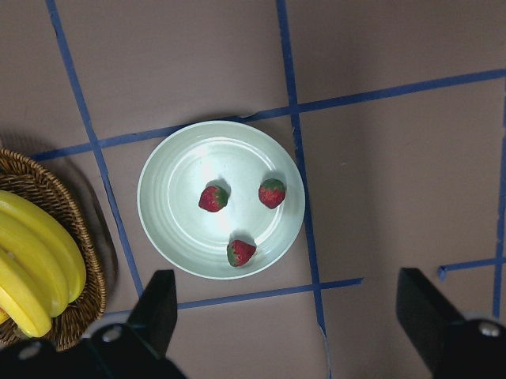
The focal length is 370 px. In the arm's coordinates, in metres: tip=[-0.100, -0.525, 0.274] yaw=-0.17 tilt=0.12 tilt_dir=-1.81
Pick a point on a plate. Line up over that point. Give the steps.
Plate: pixel (229, 154)
Spot straight below the gripper: (276, 146)
Offset right in the picture ≈ -0.054 m
Offset up in the picture ≈ -0.011 m
Picture right, in the arm's axes = (cos(yaw), sin(yaw)) = (cos(-0.17), sin(-0.17)) = (0.986, -0.169)
Picture up, in the arm's axes = (-sin(yaw), cos(yaw)) = (0.169, 0.986)
Move = offset right × picture right + offset up × picture up = -0.054 × (0.986, -0.169) + (-0.011) × (0.169, 0.986) = (-0.055, -0.002) m
New position = tip + move = (-0.100, -0.525) + (-0.055, -0.002) = (-0.155, -0.527) m
Distance to move = √((-0.055)² + (-0.002)²) = 0.055 m
Lined up before moving (within 0.02 m)? 0.055 ≥ 0.02, so no
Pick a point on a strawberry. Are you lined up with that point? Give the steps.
Strawberry: pixel (271, 189)
Spot straight below the gripper: (276, 146)
Offset right in the picture ≈ -0.006 m
Offset up in the picture ≈ -0.049 m
Picture right, in the arm's axes = (cos(yaw), sin(yaw)) = (cos(-0.17), sin(-0.17)) = (0.986, -0.169)
Picture up, in the arm's axes = (-sin(yaw), cos(yaw)) = (0.169, 0.986)
Move = offset right × picture right + offset up × picture up = -0.006 × (0.986, -0.169) + (-0.049) × (0.169, 0.986) = (-0.014, -0.047) m
New position = tip + move = (-0.100, -0.525) + (-0.014, -0.047) = (-0.114, -0.572) m
Distance to move = √((-0.014)² + (-0.047)²) = 0.049 m
Lined up (within 0.02 m)? 0.049 ≥ 0.02, so no
